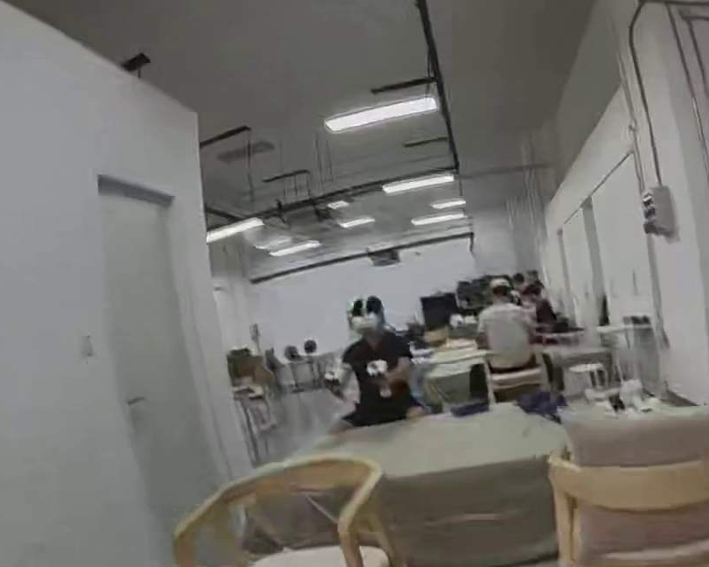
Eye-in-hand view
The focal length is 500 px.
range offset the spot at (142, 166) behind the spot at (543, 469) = 1.5 m
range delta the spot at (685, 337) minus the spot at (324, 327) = -4.6 m
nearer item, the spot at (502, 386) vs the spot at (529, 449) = the spot at (529, 449)
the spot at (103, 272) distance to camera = 2.7 m
